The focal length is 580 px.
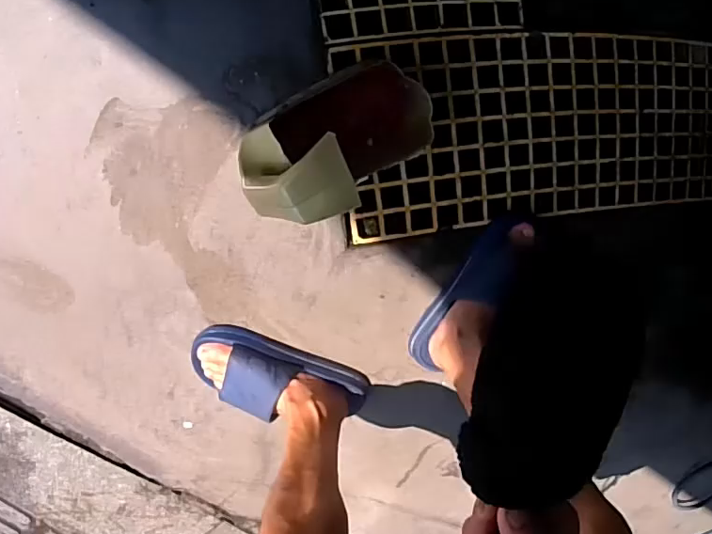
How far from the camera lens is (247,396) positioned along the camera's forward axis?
0.817 metres

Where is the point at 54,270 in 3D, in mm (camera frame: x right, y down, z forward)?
(-443, -7, 772)

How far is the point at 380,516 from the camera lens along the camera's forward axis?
1.156 meters

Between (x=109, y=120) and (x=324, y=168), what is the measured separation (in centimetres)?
37.0

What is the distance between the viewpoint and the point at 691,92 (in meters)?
0.769

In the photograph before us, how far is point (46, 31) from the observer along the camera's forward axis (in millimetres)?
615

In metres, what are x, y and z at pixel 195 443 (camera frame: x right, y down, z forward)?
(-0.286, 0.313, 0.968)

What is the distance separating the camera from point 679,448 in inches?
44.63

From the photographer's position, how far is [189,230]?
757mm

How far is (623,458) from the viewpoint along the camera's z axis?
1.107m

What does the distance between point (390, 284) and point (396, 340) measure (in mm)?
91

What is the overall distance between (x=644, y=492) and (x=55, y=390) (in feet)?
4.235

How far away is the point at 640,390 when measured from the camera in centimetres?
104.5

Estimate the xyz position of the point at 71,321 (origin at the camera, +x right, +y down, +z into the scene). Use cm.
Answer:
(-44.2, 7.5, 82.2)

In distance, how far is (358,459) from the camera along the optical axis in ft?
3.544
